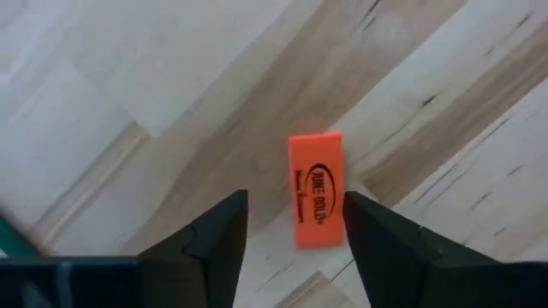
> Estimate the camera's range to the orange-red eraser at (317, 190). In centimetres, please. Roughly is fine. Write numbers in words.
Eleven centimetres.
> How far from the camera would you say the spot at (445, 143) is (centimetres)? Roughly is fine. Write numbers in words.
Eleven centimetres.
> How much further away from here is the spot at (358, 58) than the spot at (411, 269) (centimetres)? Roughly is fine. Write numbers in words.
Four centimetres.
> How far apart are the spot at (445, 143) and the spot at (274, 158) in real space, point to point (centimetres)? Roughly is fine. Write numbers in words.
Seven centimetres.
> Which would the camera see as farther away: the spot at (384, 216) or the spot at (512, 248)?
The spot at (512, 248).
